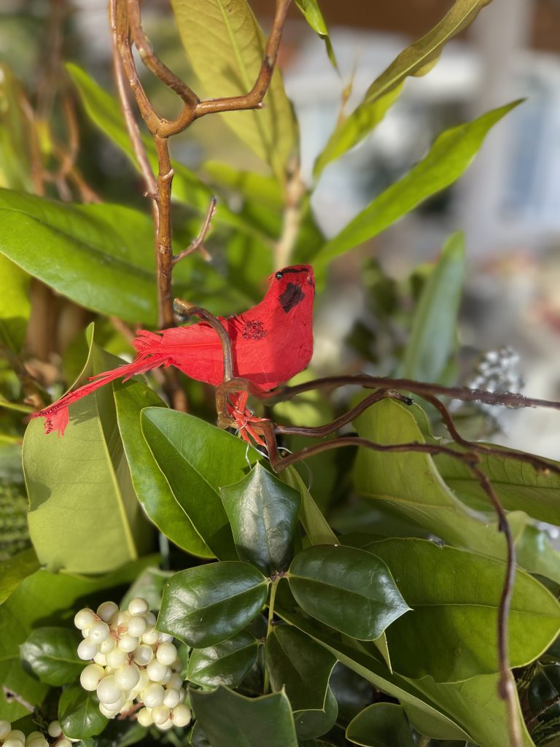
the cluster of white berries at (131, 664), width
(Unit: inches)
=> 2.2 inches
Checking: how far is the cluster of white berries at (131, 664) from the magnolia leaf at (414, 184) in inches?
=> 10.4 inches
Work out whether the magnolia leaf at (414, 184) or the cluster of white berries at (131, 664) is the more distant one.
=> the magnolia leaf
